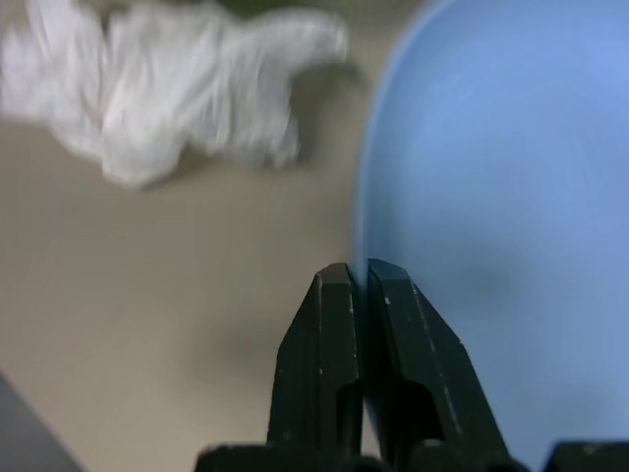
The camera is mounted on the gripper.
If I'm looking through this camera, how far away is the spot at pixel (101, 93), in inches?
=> 3.9 inches
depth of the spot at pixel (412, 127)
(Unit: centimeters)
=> 10.8 centimeters
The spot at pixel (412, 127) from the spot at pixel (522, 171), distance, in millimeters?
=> 40 millimeters
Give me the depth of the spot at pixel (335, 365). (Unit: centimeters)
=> 6.3 centimeters
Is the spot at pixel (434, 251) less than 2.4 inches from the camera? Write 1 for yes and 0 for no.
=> 0
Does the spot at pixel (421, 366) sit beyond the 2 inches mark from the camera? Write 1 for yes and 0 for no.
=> 1
